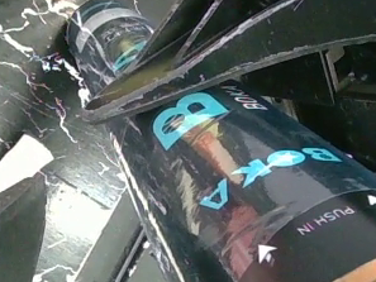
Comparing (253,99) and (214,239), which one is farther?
(253,99)

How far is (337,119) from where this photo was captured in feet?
0.655

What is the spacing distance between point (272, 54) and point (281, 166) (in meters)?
0.055

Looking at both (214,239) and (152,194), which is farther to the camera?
(152,194)

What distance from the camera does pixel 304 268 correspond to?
8.8 cm

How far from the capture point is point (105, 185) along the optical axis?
44.6 centimetres

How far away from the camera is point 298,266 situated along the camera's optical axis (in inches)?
3.50

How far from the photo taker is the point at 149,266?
1.508 ft

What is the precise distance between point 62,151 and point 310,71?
0.284 meters

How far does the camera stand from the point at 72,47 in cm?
42.2

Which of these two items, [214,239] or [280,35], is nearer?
[214,239]

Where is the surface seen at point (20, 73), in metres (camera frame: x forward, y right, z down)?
(0.416, -0.143, -0.058)

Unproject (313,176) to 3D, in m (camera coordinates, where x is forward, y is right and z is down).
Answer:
(0.111, 0.028, 0.008)

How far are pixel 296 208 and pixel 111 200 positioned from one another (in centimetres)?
36.0

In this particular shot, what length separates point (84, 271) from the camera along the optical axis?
0.432m

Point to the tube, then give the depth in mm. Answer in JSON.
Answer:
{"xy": [272, 183], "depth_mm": 112}

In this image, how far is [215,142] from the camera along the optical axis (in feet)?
0.448

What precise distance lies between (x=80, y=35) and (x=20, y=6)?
73 millimetres
